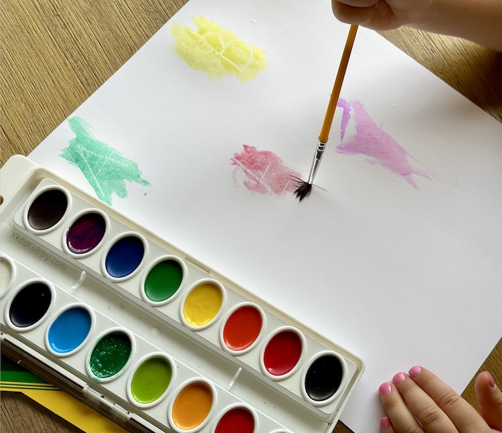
From the viewpoint of this photo, the lime green paint pan seen at [150, 381] is 391 millimetres away.
Along the camera's viewing axis, the paint pan well seen at [69, 330] is 394 millimetres out.
Measured from the camera, the spot at pixel [282, 262] is 421 millimetres away.
The image puts the spot at pixel [23, 120] at a depth of 430 millimetres.
The image puts the spot at pixel [69, 222] at a depth of 400 millimetres.
The camera's distance to the spot at pixel [267, 251] comes out to 422 millimetres.
